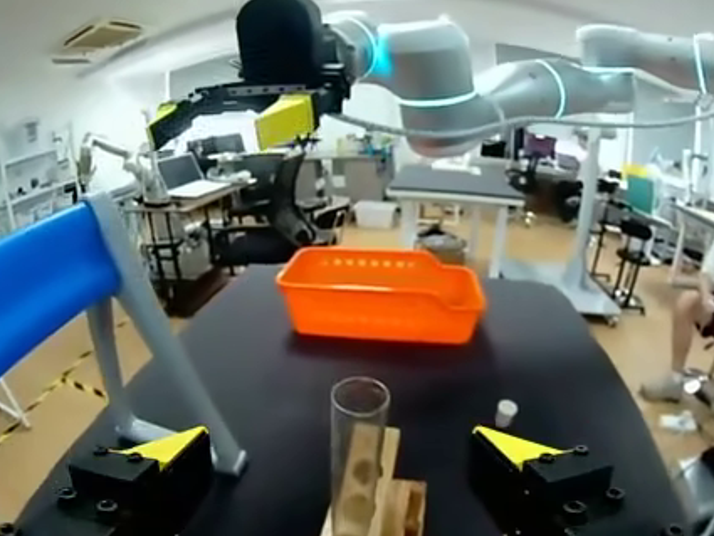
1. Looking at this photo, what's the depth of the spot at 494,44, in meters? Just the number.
4.22
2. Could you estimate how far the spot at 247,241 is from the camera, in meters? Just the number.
1.86
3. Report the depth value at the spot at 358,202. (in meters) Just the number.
3.87
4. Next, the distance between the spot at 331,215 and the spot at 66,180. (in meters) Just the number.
3.98
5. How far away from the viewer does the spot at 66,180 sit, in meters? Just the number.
3.43
